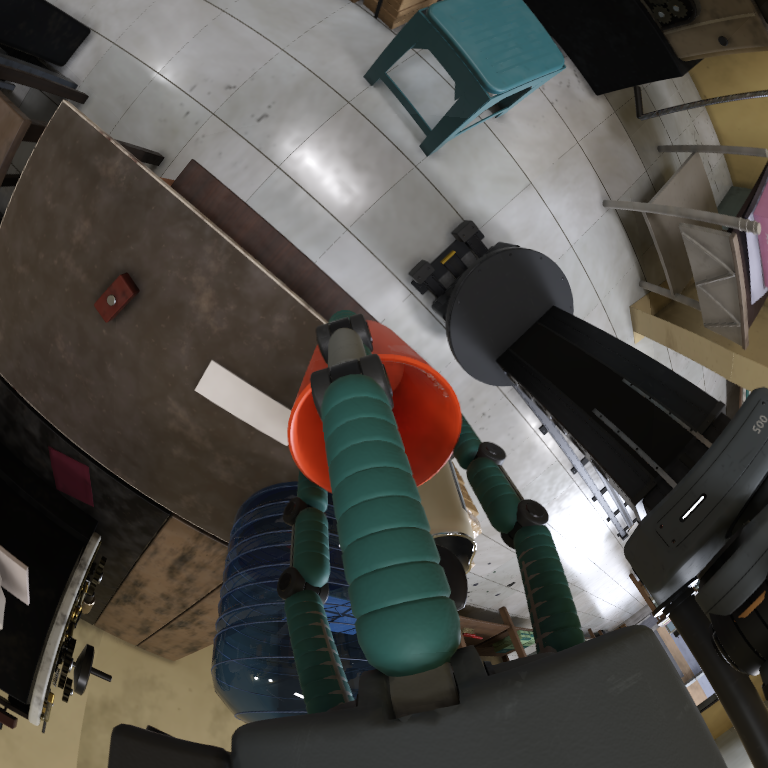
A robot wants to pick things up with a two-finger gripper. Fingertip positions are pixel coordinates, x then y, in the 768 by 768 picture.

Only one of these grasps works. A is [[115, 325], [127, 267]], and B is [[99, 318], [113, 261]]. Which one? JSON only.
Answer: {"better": "A", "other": "slips"}

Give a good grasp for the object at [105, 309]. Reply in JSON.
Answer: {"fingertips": [[108, 281], [129, 312]]}

